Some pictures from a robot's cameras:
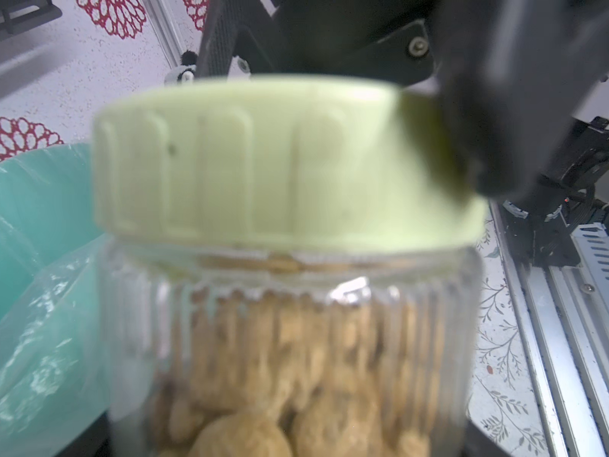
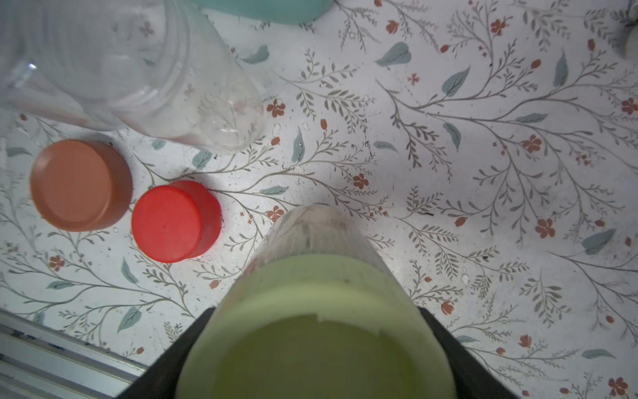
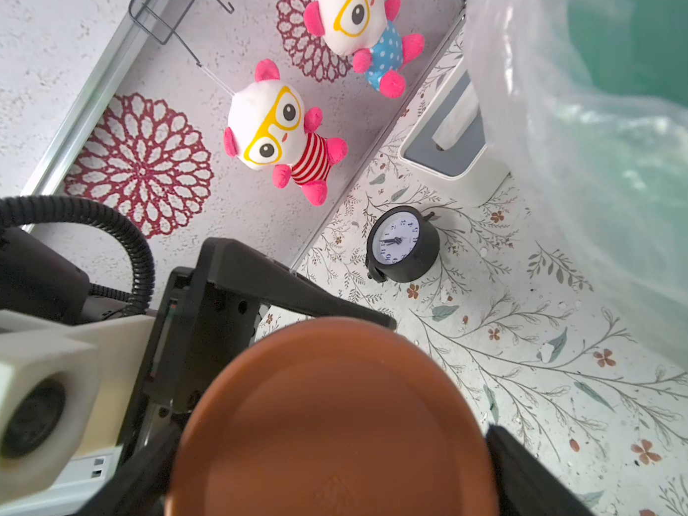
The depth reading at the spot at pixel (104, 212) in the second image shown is 20.8 cm.
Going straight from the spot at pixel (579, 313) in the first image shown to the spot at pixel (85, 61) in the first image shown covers 90.3 cm.
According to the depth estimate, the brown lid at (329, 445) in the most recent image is 7.5 cm from the camera.
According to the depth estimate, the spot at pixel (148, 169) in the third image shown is 51.5 cm from the camera.
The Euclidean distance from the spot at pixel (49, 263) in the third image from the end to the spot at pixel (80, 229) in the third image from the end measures 4.1 cm.
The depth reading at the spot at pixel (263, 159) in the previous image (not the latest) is 22.1 cm.
